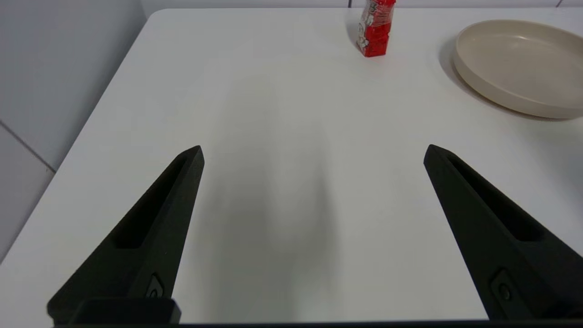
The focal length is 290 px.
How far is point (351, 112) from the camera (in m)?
0.38
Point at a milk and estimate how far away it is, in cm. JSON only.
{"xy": [376, 28], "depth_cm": 42.3}
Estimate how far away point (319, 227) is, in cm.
28.2
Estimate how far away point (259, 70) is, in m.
0.44
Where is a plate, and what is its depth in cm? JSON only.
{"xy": [519, 64], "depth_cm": 44.6}
